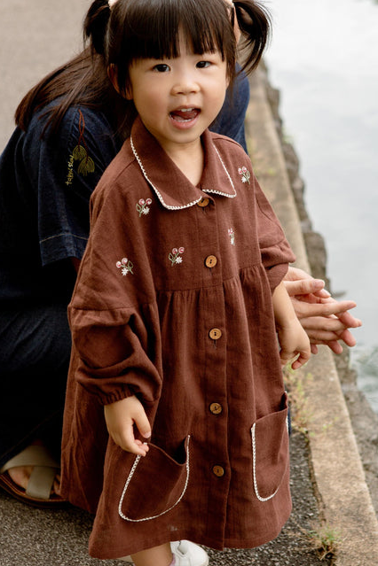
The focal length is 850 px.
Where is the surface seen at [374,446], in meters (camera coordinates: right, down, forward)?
(0.54, 0.48, 2.51)

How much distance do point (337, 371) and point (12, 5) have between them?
176 inches

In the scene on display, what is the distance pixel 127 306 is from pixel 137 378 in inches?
4.8

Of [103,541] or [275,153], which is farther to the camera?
[275,153]

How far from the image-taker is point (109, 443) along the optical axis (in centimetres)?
154

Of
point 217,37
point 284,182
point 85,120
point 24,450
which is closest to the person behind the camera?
point 217,37

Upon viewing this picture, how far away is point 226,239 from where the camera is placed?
4.83 ft

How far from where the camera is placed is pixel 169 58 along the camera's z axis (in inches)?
53.3

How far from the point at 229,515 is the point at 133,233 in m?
0.57

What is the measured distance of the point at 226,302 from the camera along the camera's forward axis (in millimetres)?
1480

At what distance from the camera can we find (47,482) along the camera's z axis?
201 cm

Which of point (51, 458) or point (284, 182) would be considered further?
point (284, 182)

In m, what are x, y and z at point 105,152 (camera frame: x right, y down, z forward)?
(-0.17, -0.26, 1.73)

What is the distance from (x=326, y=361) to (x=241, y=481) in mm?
1145

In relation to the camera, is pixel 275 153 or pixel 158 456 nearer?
pixel 158 456

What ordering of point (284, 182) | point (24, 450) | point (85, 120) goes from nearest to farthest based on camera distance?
1. point (85, 120)
2. point (24, 450)
3. point (284, 182)

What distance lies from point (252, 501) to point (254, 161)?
107 inches

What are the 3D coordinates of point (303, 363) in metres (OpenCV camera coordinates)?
(0.23, 0.17, 1.76)

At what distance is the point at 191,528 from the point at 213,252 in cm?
54

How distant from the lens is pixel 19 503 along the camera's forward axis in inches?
80.6

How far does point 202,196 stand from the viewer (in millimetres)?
1448

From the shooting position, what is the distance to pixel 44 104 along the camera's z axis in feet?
5.81

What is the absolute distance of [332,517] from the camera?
6.66 ft
